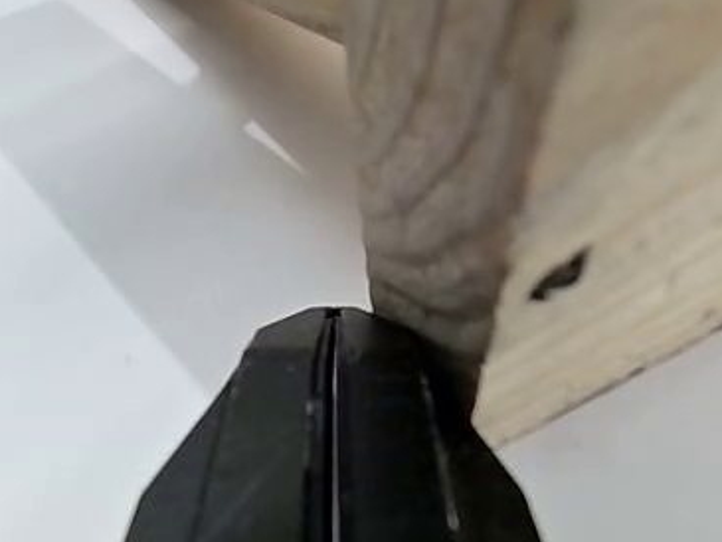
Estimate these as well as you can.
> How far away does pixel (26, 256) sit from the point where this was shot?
Around 14 cm.
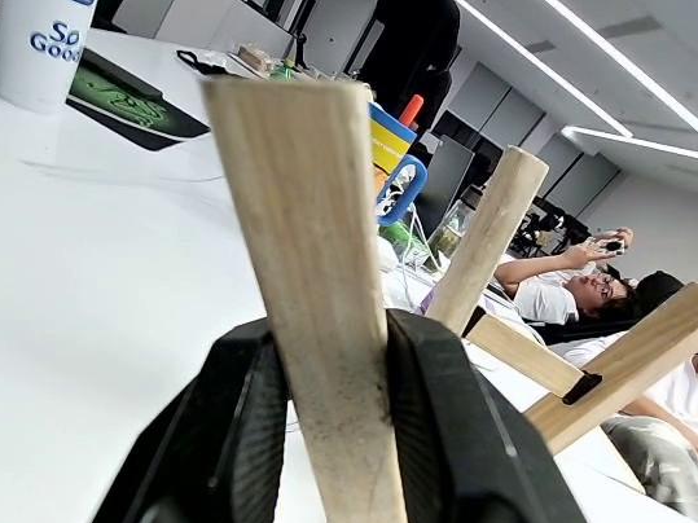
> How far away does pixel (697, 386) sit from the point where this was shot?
Around 108 cm.
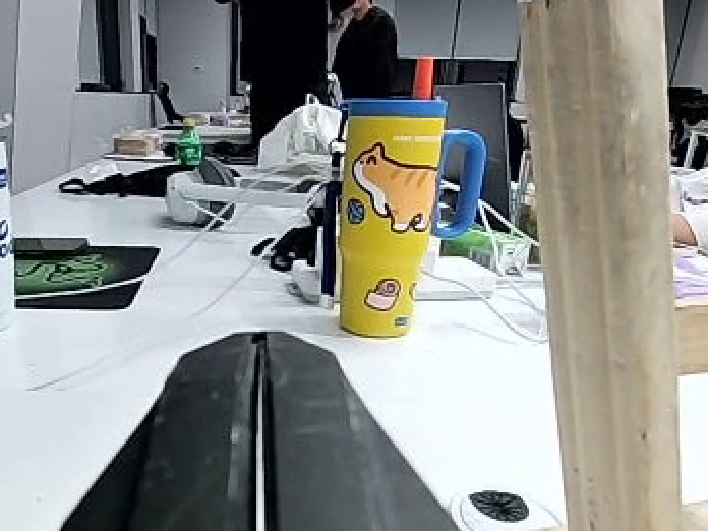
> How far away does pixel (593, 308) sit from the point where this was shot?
Around 19 cm.
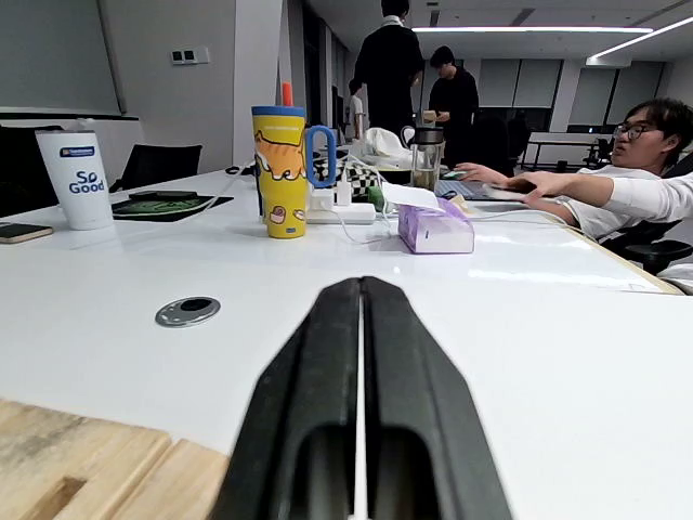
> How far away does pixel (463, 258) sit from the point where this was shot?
Around 49 cm.
